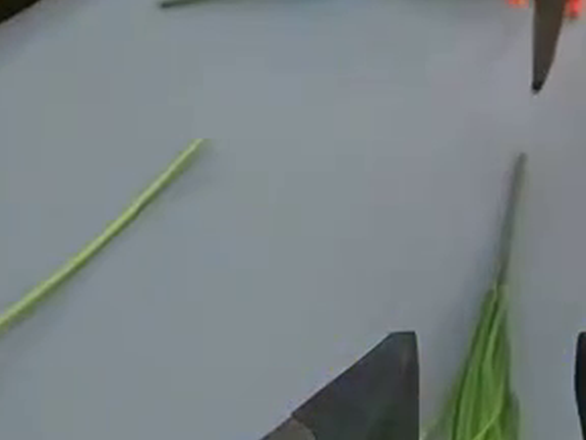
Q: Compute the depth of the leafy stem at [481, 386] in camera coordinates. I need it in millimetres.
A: 286
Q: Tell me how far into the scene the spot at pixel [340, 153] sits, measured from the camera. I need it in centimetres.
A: 39.5
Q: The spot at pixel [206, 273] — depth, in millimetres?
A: 338
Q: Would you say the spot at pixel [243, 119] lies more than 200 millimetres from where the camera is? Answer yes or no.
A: Yes
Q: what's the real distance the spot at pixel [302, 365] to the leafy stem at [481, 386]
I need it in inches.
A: 3.2
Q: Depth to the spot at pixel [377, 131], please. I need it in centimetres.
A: 40.9
